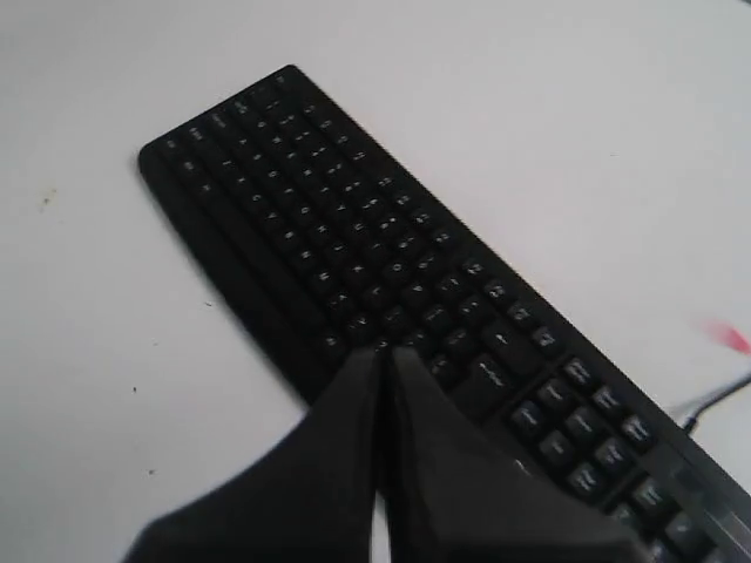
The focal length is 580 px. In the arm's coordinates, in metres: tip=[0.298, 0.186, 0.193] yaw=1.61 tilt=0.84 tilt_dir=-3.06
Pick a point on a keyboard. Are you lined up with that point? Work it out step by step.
Keyboard: at (335, 257)
Spot straight below the gripper: (388, 508)
Gap right in the picture: about -0.032 m
Gap up in the picture: about 0.139 m
Picture right, in the arm's axes = (cos(yaw), sin(yaw)) = (cos(1.61), sin(1.61)) = (-0.039, 0.999)
Picture up, in the arm's axes = (-sin(yaw), cos(yaw)) = (-0.999, -0.039)
Move = gap right * picture right + gap up * picture up = -0.032 * (-0.039, 0.999) + 0.139 * (-0.999, -0.039) = (-0.138, -0.037) m
New position = tip + move = (0.298, 0.186) + (-0.138, -0.037) = (0.160, 0.149) m
Length of the move = sqrt((-0.138)^2 + (-0.037)^2) = 0.143 m
Lined up (within 0.02 m)? 0.143 >= 0.02, so no
